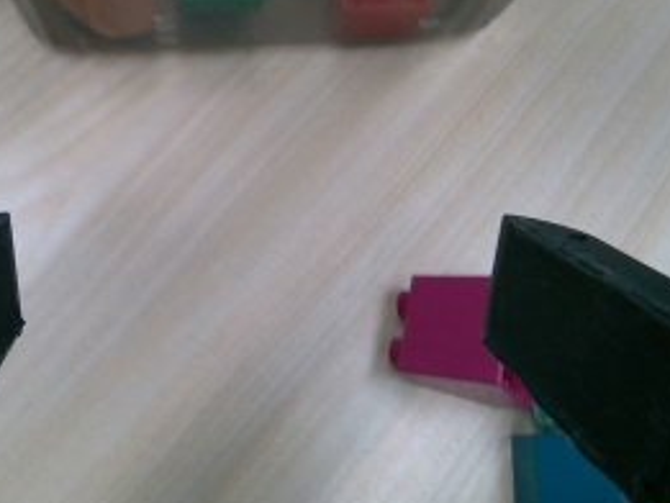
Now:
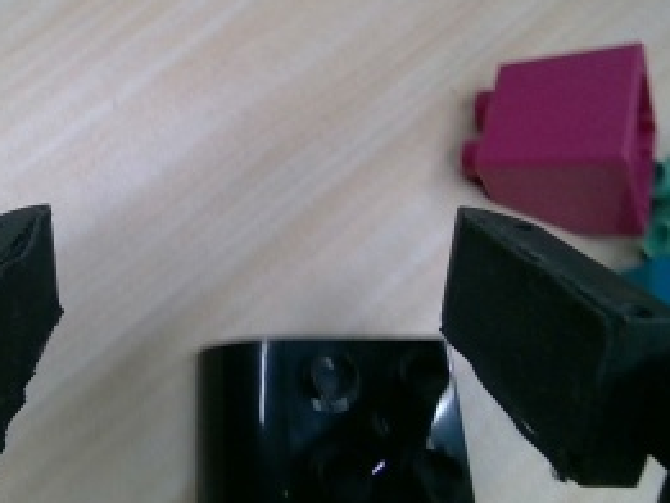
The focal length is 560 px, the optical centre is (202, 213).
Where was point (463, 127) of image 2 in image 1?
[389, 320]
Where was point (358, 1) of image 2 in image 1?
[298, 210]
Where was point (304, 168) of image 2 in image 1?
[267, 374]
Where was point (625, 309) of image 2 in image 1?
on the gripper
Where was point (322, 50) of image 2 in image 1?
[273, 261]
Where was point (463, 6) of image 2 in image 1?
[384, 204]
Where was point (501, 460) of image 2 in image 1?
out of view
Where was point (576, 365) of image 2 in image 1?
on the gripper
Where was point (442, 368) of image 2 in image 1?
out of view
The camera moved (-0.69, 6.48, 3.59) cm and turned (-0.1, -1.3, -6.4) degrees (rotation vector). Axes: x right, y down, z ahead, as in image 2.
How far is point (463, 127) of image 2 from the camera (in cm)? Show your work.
Match in image 1: (389, 320)
Lens distortion: small
With the camera's turn undone = (389, 320) rotated by (0.1, 1.3, 6.4) degrees = (390, 341)
Disparity in y = 341 − 127 = 214 px
Pixels from centre = 341 − 213 = 128 px
Depth = (focal length × move down − pixels from centre × move ahead) ÷ disparity = (560 × 6.48 − 128 × 3.59) ÷ 214 = (3628.8 − 459.52) ÷ 214 = 3169.28 ÷ 214 = 14.8 cm
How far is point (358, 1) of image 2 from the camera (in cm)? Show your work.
Match in image 1: (298, 210)
Lens distortion: small
With the camera's turn undone = (298, 210) rotated by (0.1, 1.3, 6.4) degrees = (311, 220)
Disparity in y = 220 − 1 = 219 px
Pixels from centre = 220 − 213 = 7 px
Depth = (focal length × move down − pixels from centre × move ahead) ÷ disparity = (560 × 6.48 − 7 × 3.59) ÷ 219 = (3628.8 − 25.13) ÷ 219 = 3603.67 ÷ 219 = 16.5 cm
